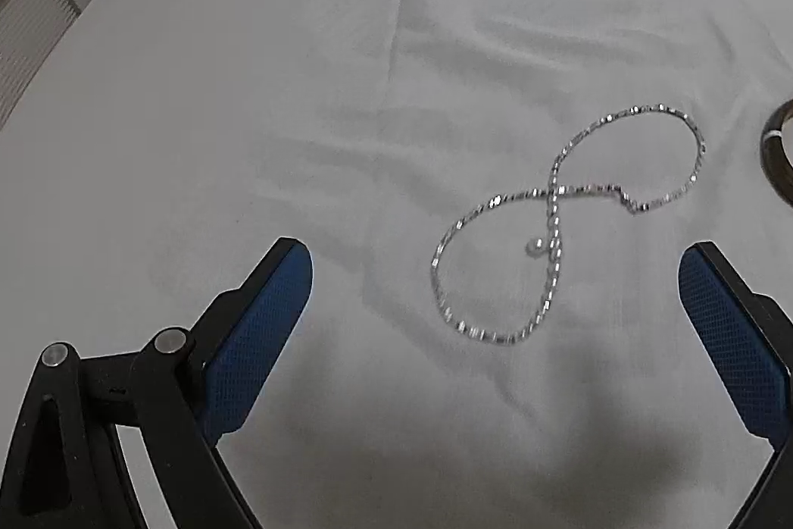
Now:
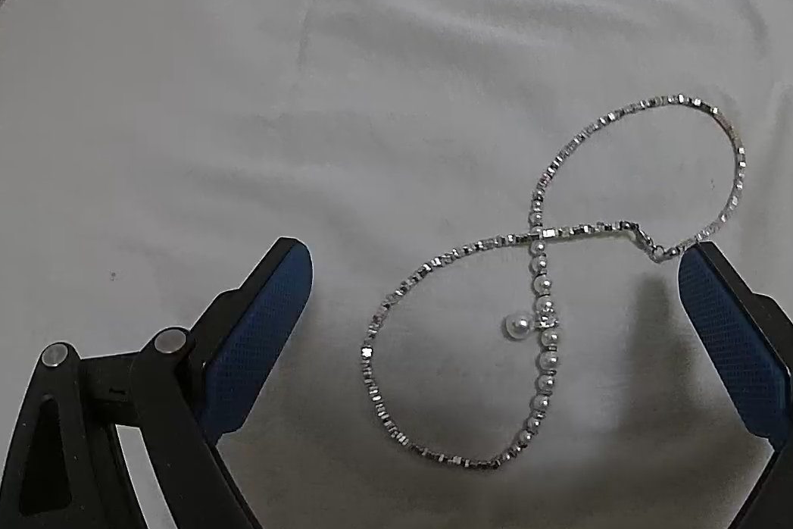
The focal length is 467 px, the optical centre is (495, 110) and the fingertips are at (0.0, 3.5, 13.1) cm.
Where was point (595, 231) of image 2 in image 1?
[591, 191]
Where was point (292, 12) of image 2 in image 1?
[381, 37]
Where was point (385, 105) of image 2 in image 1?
[453, 105]
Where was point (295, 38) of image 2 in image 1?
[384, 56]
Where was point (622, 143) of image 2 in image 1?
[616, 135]
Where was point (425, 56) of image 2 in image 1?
[481, 73]
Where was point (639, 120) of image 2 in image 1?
[629, 121]
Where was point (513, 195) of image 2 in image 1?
[538, 167]
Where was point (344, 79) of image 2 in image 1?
[424, 86]
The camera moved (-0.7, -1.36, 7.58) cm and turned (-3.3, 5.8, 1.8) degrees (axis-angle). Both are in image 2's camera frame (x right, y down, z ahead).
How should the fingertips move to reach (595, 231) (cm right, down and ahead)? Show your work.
In image 1: (591, 191)
Lens distortion: small
Without the rotation = (591, 191) rotated by (3.3, -5.8, -1.8) degrees = (544, 160)
Shift in y = 160 − 231 = -71 px
Pixels from centre = 160 − 110 = 50 px
Depth = (focal length × move down − pixels from centre × move ahead) / shift = (467 × (-1.36) − 50 × 7.58) / (-71) = (-635.12 − 379) / (-71) = -1014.12 / (-71) = 14.3 cm
Right of the camera ≈ 3.2 cm
Down from the camera ≈ 3.8 cm
Offset = (right, down, depth) − fingertips = (3.2, 3.8, 14.3) − (0.0, 3.5, 13.1) = (3.2, 0.3, 1.2) cm
Between the fingers? maybe
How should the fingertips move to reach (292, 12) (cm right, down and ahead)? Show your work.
In image 1: (381, 37)
Lens distortion: too large to triangulate
Depth ≈ 21.1 cm
Right of the camera ≈ -10.0 cm
Down from the camera ≈ -4.8 cm
Offset = (right, down, depth) − fingertips = (-10.0, -4.8, 21.1) − (0.0, 3.5, 13.1) = (-10.0, -8.3, 8.0) cm
Between the fingers? no
